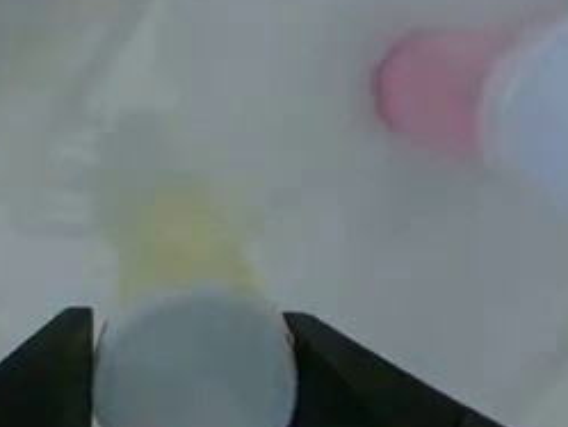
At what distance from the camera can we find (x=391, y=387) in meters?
0.08

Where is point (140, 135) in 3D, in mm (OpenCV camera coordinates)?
(-30, -16, 153)

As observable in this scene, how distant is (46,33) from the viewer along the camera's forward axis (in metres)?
0.14

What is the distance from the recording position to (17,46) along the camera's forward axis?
144 millimetres

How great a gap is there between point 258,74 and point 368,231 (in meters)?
0.04

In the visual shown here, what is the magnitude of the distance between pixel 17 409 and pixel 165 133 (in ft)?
0.30

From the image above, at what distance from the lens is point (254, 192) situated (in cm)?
15.9

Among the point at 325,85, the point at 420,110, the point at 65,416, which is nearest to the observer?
the point at 65,416

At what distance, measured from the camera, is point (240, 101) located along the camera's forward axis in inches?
6.06

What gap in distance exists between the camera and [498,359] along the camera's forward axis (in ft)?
0.58

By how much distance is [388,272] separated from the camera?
0.551 feet

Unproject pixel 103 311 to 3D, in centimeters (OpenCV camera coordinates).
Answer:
(-4.0, 2.2, 16.1)

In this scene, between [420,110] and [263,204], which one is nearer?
[420,110]

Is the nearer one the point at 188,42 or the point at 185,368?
the point at 185,368

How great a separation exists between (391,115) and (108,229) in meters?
0.06

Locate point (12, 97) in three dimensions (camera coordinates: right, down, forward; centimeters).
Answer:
(-5.6, -2.4, 14.7)

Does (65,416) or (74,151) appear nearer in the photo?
(65,416)

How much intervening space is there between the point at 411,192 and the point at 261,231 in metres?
0.03

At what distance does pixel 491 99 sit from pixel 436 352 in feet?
0.30

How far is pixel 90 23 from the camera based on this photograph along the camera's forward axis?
5.73 inches

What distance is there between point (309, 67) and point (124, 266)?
57mm

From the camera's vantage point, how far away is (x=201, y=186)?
0.16 meters

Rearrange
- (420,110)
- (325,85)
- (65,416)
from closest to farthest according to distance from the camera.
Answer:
(65,416) → (420,110) → (325,85)
